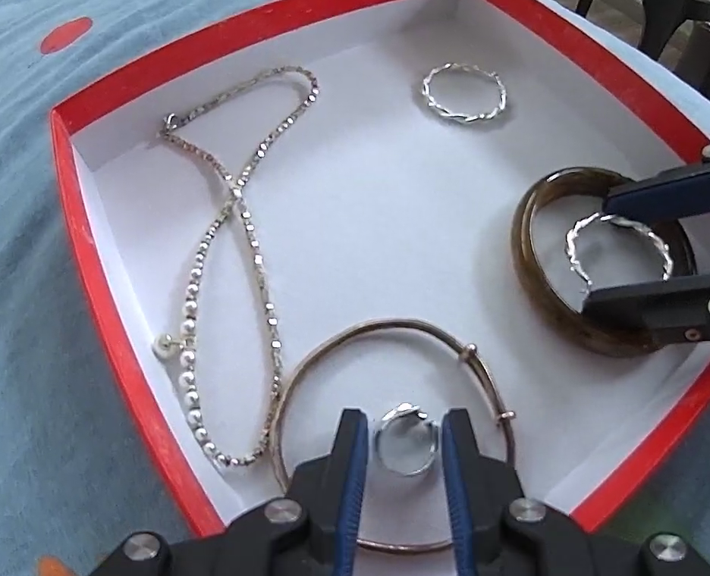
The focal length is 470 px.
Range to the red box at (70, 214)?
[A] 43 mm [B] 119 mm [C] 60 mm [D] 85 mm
[B]

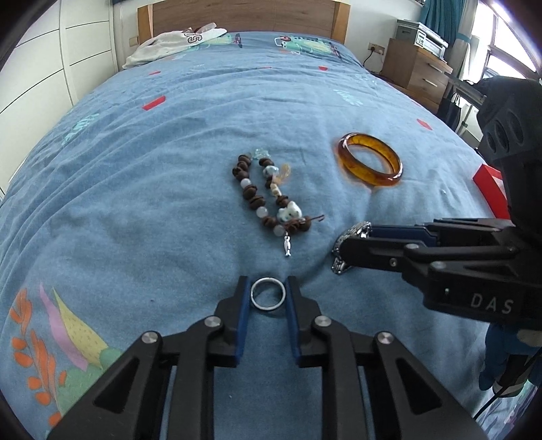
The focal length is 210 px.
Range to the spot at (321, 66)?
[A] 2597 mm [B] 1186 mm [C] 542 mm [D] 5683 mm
[C]

